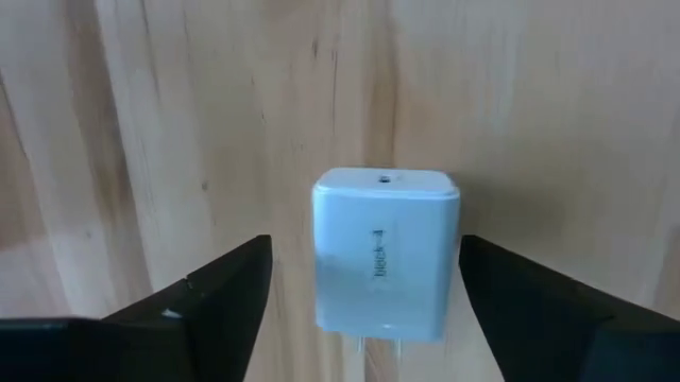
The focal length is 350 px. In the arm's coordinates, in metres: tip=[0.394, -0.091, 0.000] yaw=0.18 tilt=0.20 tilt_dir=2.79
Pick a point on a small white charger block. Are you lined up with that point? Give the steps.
Small white charger block: at (386, 210)
Spot straight below the gripper: (374, 253)
Gap right in the image ≈ 0.005 m
Gap up in the image ≈ 0.019 m
Image right, in the arm's axes = (cos(yaw), sin(yaw)) = (cos(0.18), sin(0.18)) = (0.984, 0.179)
Image up, in the arm's axes = (-sin(yaw), cos(yaw)) = (-0.179, 0.984)
Move = gap right × image right + gap up × image up = 0.005 × (0.984, 0.179) + 0.019 × (-0.179, 0.984) = (0.002, 0.020) m
New position = tip + move = (0.394, -0.091) + (0.002, 0.020) = (0.396, -0.071) m
Length of the move = √(0.002² + 0.020²) = 0.02010 m
Lined up (within 0.02 m)? 0.02010 ≥ 0.02, so no
